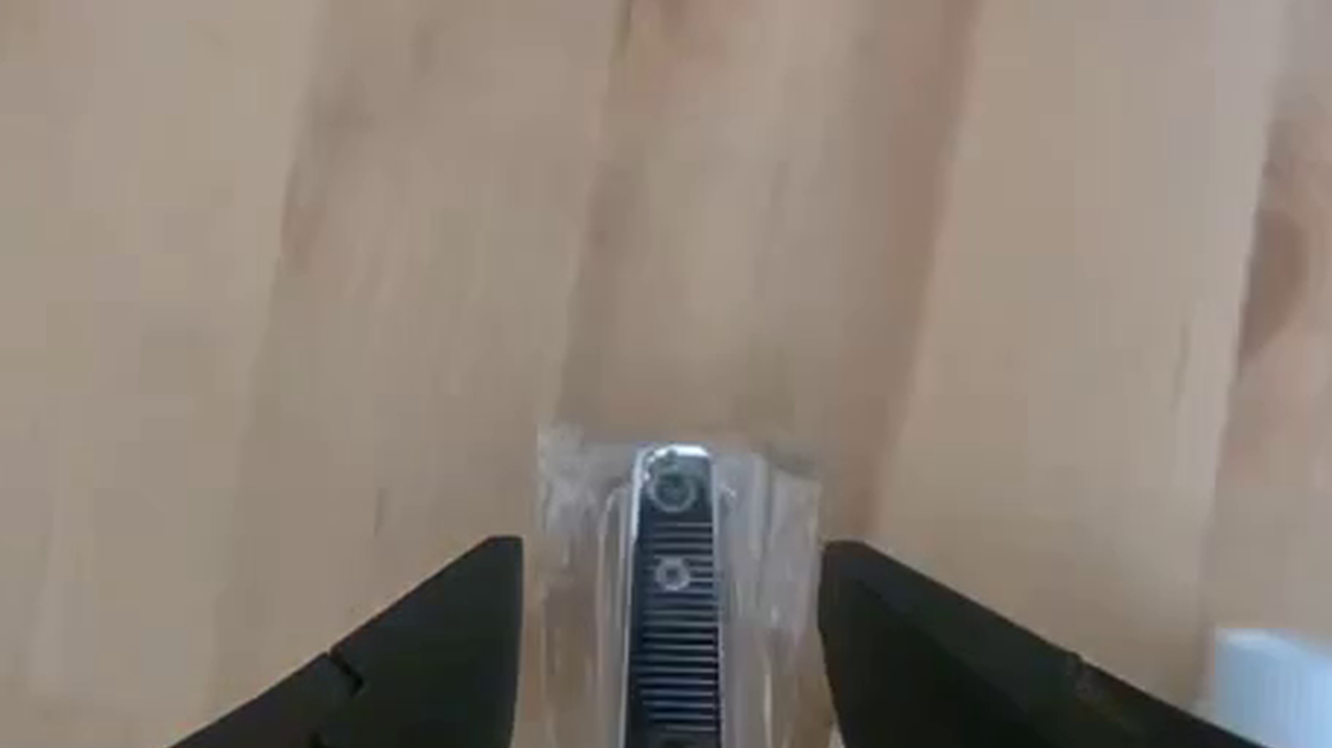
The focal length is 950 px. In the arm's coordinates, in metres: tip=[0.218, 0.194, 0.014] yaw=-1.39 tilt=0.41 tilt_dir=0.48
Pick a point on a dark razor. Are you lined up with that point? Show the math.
Dark razor: at (670, 670)
Going straight down, the gripper lands at: (695, 553)
Offset right in the picture ~ -0.004 m
Offset up in the picture ~ -0.016 m
Picture right, in the arm's axes = (cos(yaw), sin(yaw)) = (cos(-1.39), sin(-1.39)) = (0.180, -0.984)
Picture up, in the arm's axes = (-sin(yaw), cos(yaw)) = (0.984, 0.180)
Move = offset right * picture right + offset up * picture up = -0.004 * (0.180, -0.984) + (-0.016) * (0.984, 0.180) = (-0.016, 0.001) m
Goal = tip + move = (0.218, 0.194) + (-0.016, 0.001) = (0.202, 0.195) m
Distance to move = sqrt((-0.016)**2 + 0.001**2) = 0.016 m
Lined up (within 0.02 m)? 0.016 < 0.02, so yes
